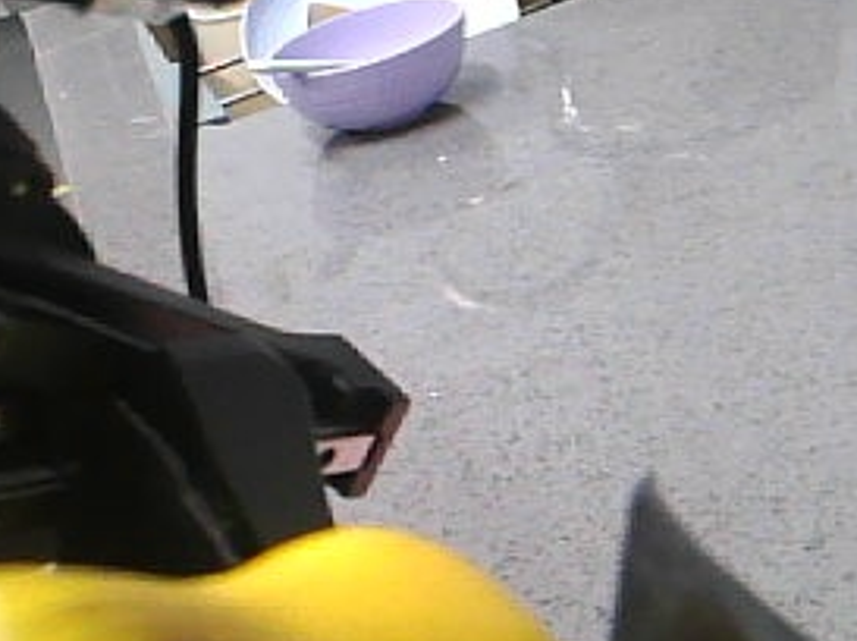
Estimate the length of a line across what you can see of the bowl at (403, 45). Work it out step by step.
True size ≈ 11.8 cm
Opposite edges: (277, 83), (463, 52)
Size in the image = √((463 − 277)² + (83 − 52)²) = 189 px
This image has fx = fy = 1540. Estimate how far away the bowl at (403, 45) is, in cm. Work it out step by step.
Distance = focal length × true size / size in the image = 1540 × 11.8 / 189 = 96.1 cm
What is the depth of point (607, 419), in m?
0.59
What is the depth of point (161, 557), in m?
0.19
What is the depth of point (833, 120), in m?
0.78
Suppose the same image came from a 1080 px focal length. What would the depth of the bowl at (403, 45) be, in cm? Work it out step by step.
Distance = focal length × true size / size in the image = 1080 × 11.8 / 189 = 67.4 cm
